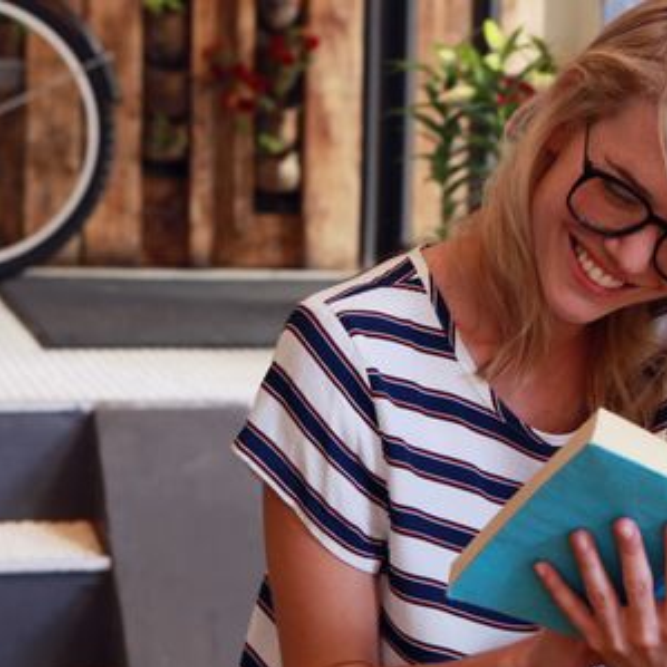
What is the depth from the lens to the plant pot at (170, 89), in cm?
630.1
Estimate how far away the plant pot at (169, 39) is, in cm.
628.1
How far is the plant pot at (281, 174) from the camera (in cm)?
628.5
